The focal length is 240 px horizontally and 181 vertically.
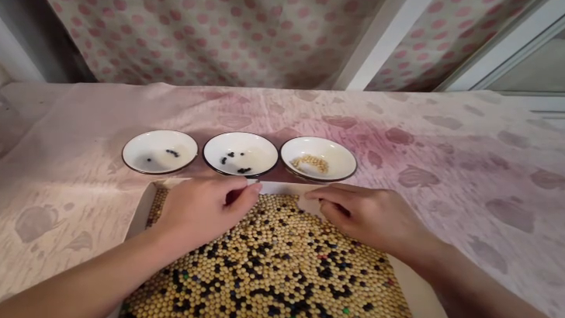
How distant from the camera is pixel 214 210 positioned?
224 millimetres

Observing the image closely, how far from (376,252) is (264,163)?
0.199 meters

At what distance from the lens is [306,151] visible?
17.10 inches

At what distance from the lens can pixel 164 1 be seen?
45.7 centimetres

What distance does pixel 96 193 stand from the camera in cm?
28.7

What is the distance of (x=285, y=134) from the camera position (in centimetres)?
47.2

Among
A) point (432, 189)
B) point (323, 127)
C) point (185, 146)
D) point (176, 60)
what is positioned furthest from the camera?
point (176, 60)

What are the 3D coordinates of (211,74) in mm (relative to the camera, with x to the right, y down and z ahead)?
(-197, -317, 656)

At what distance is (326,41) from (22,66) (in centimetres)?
71.8

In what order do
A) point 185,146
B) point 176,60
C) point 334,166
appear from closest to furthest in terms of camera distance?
point 185,146
point 334,166
point 176,60

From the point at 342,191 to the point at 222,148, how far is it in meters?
0.190

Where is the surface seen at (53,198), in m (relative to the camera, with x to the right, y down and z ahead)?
(-0.313, 0.074, 0.265)

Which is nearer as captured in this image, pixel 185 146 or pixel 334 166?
pixel 185 146

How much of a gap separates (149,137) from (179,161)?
0.068 meters

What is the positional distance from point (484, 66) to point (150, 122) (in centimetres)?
80.1

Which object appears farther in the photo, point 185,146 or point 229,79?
point 229,79

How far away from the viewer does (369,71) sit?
61.9cm

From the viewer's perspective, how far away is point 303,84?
781 mm

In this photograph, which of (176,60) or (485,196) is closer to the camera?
(485,196)

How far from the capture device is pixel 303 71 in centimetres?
72.4

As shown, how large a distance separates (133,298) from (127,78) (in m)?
0.718

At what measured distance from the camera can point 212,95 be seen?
0.519 m

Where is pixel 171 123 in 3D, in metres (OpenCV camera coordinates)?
(-0.207, -0.092, 0.427)
